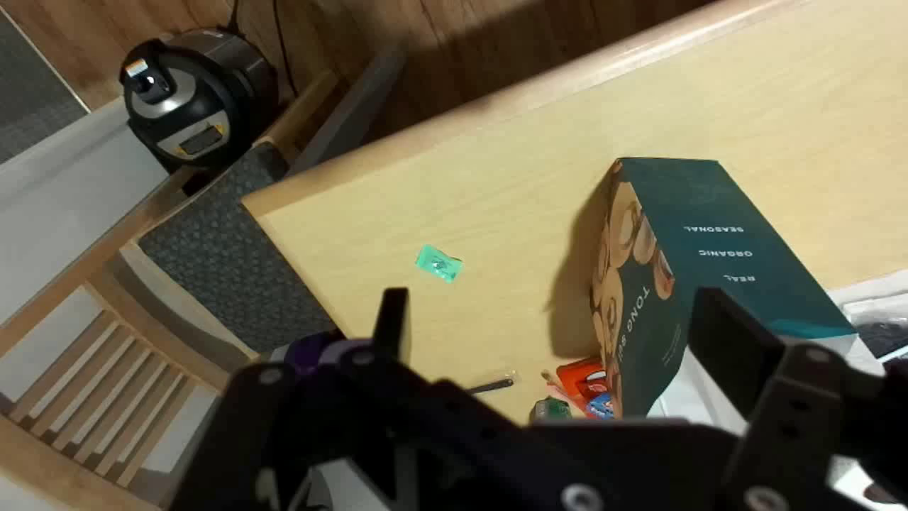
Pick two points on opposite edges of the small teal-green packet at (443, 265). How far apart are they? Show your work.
Physical size ≈ 5.8 cm
Opposite edges: (419, 254), (458, 273)
Apparent size = sqrt((458 - 419)^2 + (273 - 254)^2) = 43 px
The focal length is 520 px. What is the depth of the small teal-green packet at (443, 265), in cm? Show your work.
Distance = focal length * physical size / apparent size = 520 * 5.8 / 43 = 70.1 cm
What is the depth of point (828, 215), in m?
0.601
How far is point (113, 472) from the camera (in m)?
0.995
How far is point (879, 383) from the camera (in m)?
0.114
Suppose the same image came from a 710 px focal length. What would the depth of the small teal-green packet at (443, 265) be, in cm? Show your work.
Distance = focal length * physical size / apparent size = 710 * 5.8 / 43 = 95.8 cm
